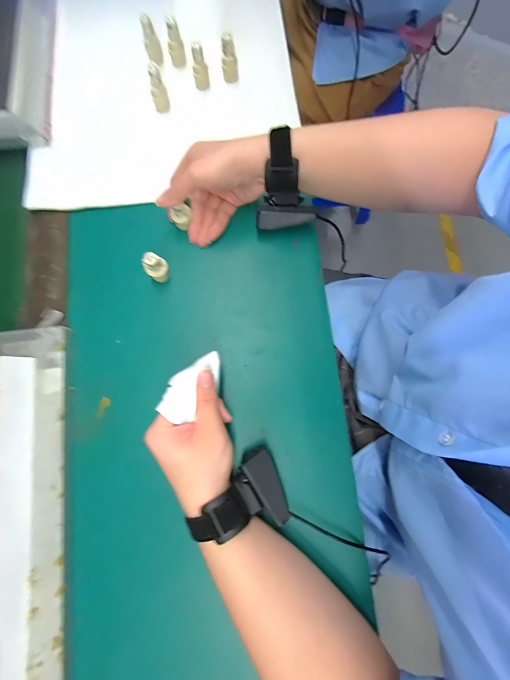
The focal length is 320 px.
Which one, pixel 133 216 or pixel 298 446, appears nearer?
pixel 298 446

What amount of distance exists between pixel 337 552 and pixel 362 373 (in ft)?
0.659

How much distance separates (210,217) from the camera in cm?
37.8

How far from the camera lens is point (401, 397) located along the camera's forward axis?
305 mm

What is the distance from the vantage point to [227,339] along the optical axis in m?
0.367

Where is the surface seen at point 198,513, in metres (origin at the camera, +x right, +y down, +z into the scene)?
(-0.049, 0.150, 0.276)

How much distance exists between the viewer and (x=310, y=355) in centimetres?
36.8

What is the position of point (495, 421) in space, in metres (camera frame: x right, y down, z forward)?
(0.153, 0.052, 0.203)

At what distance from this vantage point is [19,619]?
284mm

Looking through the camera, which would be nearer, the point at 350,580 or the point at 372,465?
the point at 350,580

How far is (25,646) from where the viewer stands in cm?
28.1

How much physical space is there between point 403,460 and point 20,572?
1.218ft

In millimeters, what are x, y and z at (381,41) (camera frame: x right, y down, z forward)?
(242, -572, 612)

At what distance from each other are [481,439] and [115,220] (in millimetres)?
433

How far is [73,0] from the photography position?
46.8 cm

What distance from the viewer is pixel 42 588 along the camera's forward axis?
0.298m

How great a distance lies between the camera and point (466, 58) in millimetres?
1091

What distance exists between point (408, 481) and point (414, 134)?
31.0 cm

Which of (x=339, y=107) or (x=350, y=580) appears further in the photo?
(x=339, y=107)

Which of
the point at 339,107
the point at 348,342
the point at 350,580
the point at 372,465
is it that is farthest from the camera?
the point at 339,107

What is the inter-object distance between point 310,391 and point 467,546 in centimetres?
18.3

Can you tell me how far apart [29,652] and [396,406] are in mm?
397

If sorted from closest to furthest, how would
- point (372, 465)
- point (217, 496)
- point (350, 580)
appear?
point (217, 496) < point (350, 580) < point (372, 465)
